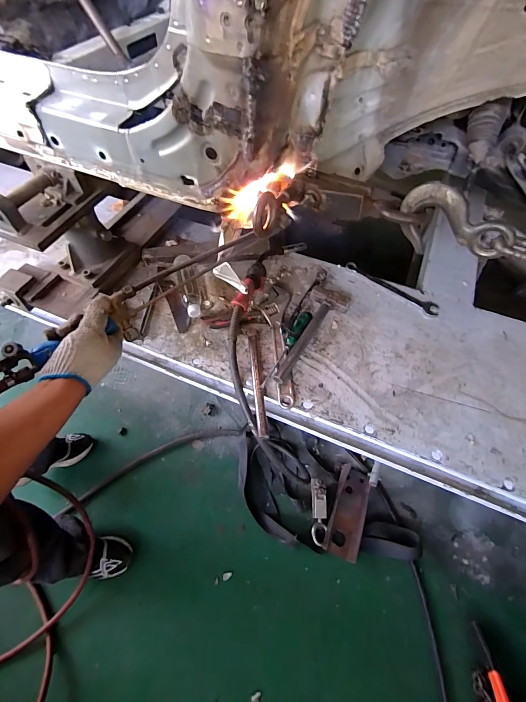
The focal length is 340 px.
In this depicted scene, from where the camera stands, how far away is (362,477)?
3.963 ft

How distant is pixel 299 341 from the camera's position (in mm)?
837

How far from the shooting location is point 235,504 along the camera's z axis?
114.8 centimetres

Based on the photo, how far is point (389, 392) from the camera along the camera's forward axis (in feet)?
2.635

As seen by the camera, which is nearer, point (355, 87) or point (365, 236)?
point (355, 87)

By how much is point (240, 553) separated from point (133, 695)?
59.5 centimetres

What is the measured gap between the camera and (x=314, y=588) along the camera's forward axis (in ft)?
3.381

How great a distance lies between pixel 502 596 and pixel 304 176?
1308 mm

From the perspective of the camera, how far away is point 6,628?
950mm

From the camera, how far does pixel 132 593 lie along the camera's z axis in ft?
3.309

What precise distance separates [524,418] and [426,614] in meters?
0.695

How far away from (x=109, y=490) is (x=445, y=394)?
1.080 meters

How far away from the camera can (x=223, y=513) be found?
1.135 meters

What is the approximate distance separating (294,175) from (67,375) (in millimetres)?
464

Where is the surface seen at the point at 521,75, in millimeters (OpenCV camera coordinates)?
(418, -446, 545)

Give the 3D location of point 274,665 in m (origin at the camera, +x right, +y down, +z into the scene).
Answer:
(0.035, 0.979, 1.050)

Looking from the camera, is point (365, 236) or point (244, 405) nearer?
point (244, 405)

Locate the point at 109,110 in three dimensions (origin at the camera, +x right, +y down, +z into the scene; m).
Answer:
(-0.268, -0.419, 0.587)

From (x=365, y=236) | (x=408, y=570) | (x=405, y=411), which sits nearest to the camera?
(x=405, y=411)

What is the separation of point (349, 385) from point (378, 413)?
0.090 m

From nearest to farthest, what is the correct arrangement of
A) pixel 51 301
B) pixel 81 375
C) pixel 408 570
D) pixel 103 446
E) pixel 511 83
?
pixel 81 375 < pixel 511 83 < pixel 51 301 < pixel 408 570 < pixel 103 446

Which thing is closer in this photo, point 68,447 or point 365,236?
point 68,447

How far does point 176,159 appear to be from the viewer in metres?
0.559
